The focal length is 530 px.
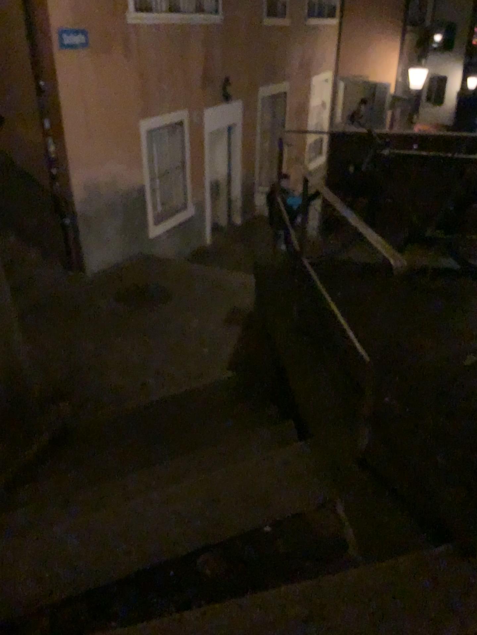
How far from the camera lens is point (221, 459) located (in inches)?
97.1

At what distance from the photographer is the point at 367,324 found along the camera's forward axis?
10.2 ft

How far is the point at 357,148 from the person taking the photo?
366cm

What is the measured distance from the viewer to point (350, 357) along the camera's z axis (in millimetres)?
2771

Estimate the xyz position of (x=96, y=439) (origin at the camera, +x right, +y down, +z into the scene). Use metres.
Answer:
(-0.87, 0.80, 3.30)

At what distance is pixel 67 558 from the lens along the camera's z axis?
5.69 ft

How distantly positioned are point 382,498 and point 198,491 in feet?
2.26

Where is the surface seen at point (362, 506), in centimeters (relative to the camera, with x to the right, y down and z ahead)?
(46, 71, 194)

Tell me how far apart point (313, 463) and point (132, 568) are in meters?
0.83

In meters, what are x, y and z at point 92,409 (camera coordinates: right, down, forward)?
(-1.18, 0.80, 4.30)

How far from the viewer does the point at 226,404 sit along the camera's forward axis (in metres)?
3.59

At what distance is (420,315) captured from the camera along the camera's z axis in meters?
3.21

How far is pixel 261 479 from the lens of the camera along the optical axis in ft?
6.78

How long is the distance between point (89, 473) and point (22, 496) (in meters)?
0.31

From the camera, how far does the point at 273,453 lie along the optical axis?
2.31m

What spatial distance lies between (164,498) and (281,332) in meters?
1.30
